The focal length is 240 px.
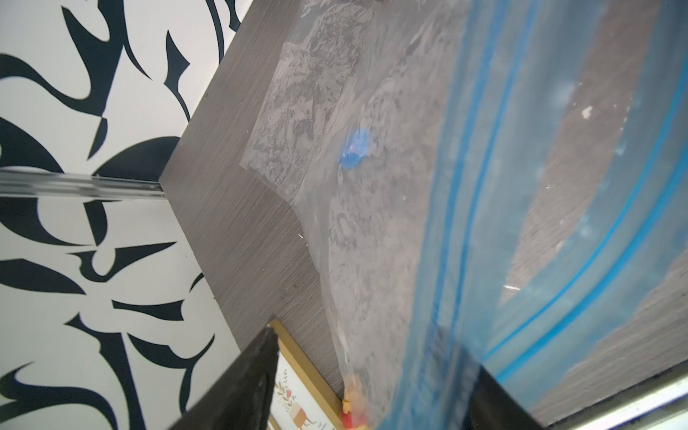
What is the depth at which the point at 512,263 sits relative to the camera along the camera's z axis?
9.91 inches

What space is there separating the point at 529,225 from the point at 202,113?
1.966 ft

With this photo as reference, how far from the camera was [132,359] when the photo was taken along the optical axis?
405 millimetres

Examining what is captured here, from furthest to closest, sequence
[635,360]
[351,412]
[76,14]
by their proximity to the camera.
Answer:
[76,14] → [351,412] → [635,360]

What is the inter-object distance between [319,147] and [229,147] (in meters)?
0.22

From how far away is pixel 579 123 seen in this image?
0.748ft

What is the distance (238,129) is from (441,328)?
45.2 cm

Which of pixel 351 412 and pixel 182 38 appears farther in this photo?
pixel 182 38

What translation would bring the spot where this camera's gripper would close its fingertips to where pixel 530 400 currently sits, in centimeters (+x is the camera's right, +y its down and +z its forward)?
(18.1, 13.3, 14.7)

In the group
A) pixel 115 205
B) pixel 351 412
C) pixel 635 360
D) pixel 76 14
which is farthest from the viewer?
pixel 115 205

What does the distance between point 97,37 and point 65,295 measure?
1.308 feet

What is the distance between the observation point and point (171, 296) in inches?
20.00

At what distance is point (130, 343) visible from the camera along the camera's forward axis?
417 millimetres

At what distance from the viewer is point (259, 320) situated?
1.384 ft

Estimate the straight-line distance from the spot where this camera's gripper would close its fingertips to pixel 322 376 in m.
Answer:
0.33

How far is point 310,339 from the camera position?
372 mm

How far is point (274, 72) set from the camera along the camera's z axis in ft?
1.35

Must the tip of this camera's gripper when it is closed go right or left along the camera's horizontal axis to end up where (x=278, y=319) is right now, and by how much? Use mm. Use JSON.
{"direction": "left", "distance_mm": 119}

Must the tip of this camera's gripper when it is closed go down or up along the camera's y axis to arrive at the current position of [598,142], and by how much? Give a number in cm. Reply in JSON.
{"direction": "up", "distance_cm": 10.6}

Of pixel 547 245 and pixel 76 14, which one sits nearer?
pixel 547 245

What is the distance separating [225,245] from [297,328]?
211mm

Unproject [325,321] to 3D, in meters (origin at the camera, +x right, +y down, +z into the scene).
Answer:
(-0.037, 0.159, 0.359)

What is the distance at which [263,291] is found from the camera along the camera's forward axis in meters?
0.42

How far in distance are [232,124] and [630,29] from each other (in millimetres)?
542

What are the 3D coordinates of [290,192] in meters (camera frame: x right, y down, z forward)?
(-0.098, -0.023, 0.389)

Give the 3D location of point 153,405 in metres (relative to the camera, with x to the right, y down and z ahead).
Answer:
(-0.317, 0.298, 0.386)

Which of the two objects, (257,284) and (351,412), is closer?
(351,412)
